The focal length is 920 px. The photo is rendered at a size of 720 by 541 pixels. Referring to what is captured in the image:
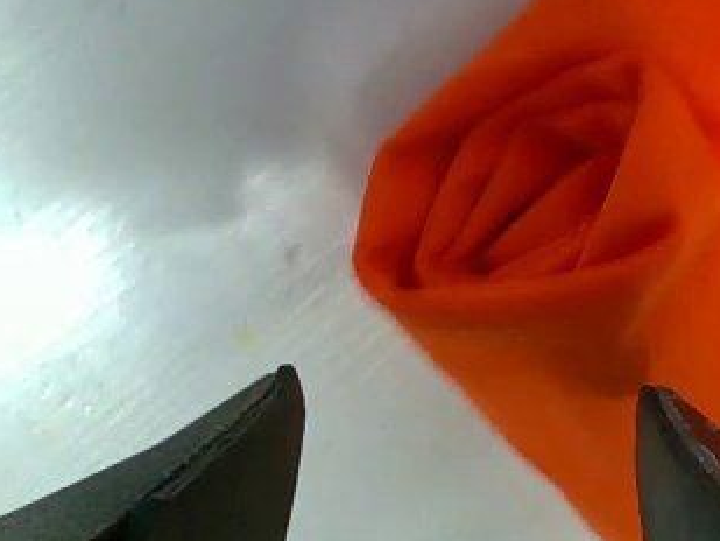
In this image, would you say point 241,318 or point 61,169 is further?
point 241,318

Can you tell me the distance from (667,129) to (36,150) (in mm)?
109

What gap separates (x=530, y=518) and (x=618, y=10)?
0.143 m

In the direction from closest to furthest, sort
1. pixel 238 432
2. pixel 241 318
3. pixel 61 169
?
pixel 238 432 < pixel 61 169 < pixel 241 318

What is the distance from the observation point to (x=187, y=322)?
0.192 m

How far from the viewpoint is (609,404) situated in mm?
157

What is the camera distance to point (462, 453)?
0.230 meters

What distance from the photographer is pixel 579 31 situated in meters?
0.171

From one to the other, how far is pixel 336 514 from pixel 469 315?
0.094 metres

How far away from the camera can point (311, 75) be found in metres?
0.172

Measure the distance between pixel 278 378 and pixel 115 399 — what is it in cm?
6.3

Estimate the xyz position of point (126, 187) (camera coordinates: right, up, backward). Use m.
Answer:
(-0.041, 0.015, -0.174)

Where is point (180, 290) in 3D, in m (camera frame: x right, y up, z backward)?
(-0.035, -0.004, -0.187)

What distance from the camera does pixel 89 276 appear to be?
0.181 m

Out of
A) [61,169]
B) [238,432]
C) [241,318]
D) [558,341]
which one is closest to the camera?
[238,432]

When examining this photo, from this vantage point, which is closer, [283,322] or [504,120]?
[504,120]

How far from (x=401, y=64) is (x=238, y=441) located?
0.086 metres

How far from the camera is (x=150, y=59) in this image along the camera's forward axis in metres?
0.164

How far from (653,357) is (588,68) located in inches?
2.24

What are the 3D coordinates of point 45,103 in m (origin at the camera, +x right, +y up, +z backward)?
(-0.052, 0.028, -0.164)

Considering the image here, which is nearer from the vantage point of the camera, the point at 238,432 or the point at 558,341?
the point at 238,432

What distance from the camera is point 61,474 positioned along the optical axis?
0.664 ft

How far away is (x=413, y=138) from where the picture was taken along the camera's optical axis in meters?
0.179
